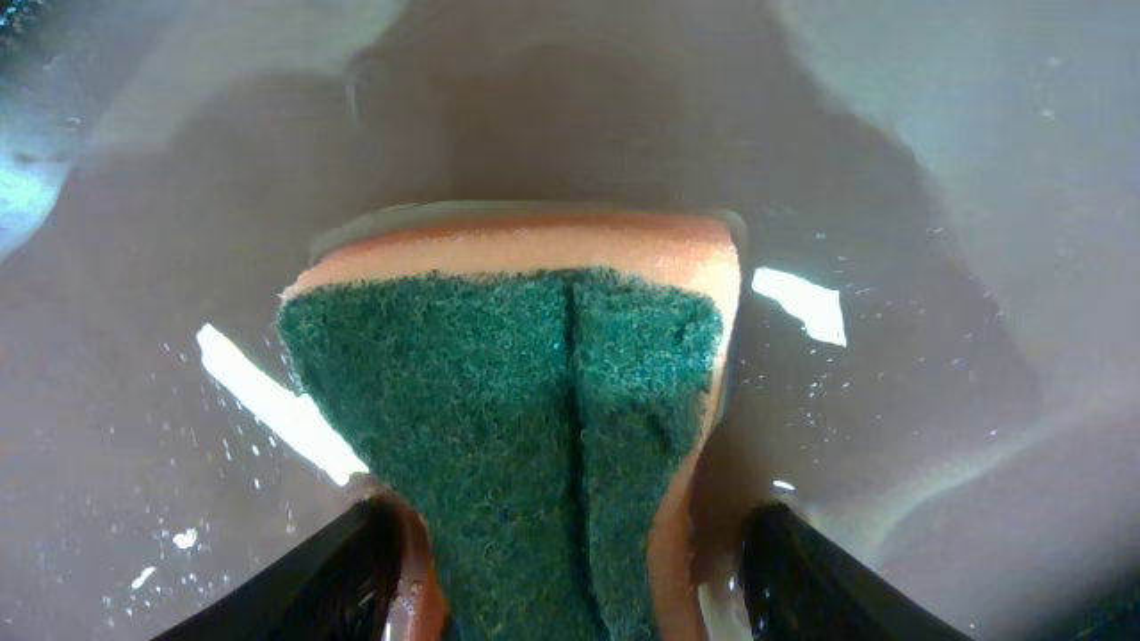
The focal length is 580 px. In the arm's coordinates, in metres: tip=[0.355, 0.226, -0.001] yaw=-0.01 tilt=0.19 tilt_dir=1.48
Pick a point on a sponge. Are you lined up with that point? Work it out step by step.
Sponge: pixel (504, 339)
Spot straight below the gripper: (566, 527)
Gap right in the picture ≈ -0.007 m
Gap up in the picture ≈ 0.038 m
Picture right, in the arm's axes = (cos(yaw), sin(yaw)) = (cos(-0.01), sin(-0.01)) = (1.000, -0.010)
Picture up, in the arm's axes = (-sin(yaw), cos(yaw)) = (0.010, 1.000)
Move = gap right × picture right + gap up × picture up = -0.007 × (1.000, -0.010) + 0.038 × (0.010, 1.000) = (-0.007, 0.038) m
Goal = tip + move = (0.355, 0.226) + (-0.007, 0.038) = (0.348, 0.264) m
Distance to move = √((-0.007)² + 0.038²) = 0.039 m
Lined up (within 0.02 m)? 0.039 ≥ 0.02, so no
